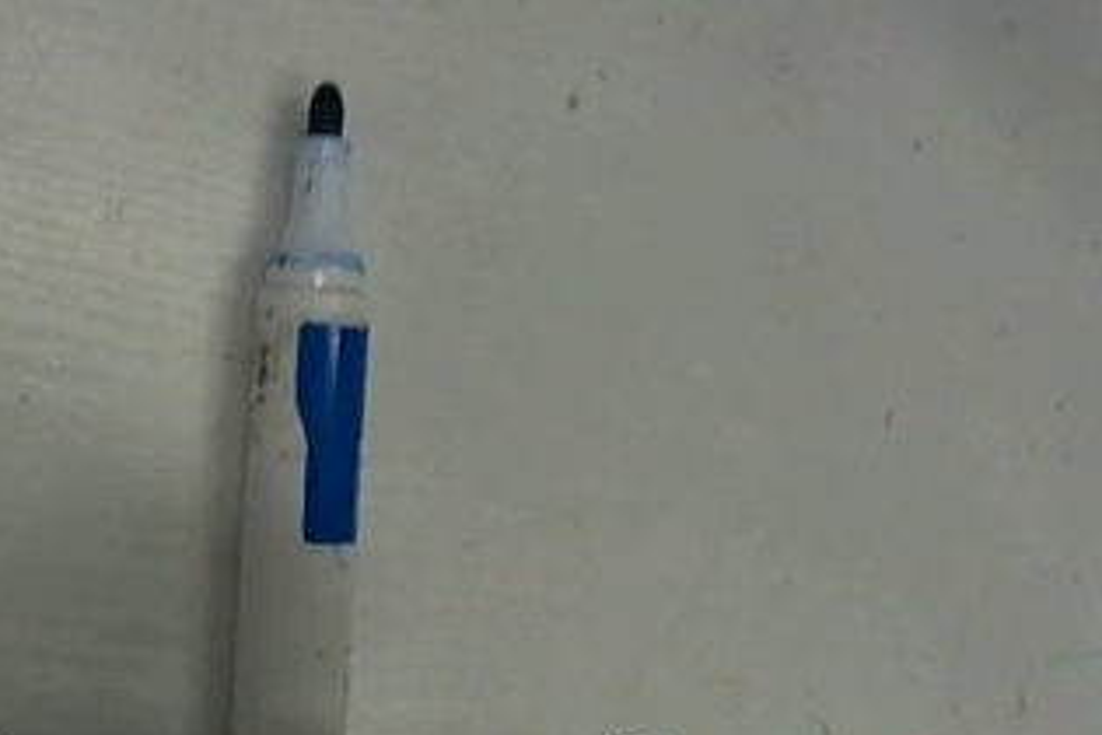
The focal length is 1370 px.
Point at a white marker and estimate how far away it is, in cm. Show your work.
Pixel: (313, 320)
Opposite edges: (240, 611), (348, 617)
Size in the image = sqrt((348 - 240)**2 + (617 - 611)**2) = 108 px
True size ~ 1.4 cm
Distance from the camera = focal length * true size / size in the image = 1370 * 1.4 / 108 = 17.8 cm
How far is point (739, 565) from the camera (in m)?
0.223
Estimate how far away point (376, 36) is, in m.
0.185
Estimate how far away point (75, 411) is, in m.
0.172
